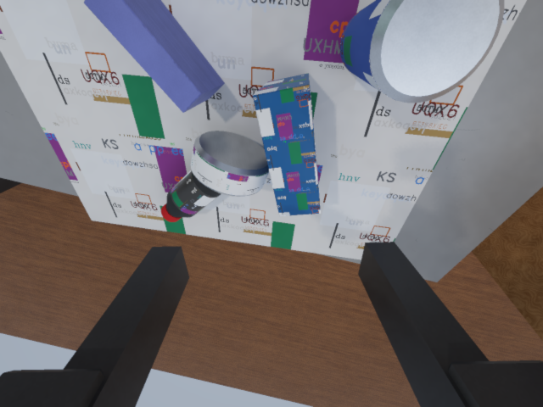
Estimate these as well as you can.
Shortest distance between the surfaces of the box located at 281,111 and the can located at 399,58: 3cm
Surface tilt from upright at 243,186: 57°
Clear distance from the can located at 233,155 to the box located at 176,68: 3cm
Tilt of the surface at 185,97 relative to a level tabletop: 0°
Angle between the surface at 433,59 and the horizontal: 0°
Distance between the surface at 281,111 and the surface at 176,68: 9cm
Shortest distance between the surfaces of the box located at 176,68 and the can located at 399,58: 12cm
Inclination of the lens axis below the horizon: 54°
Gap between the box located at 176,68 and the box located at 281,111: 5cm
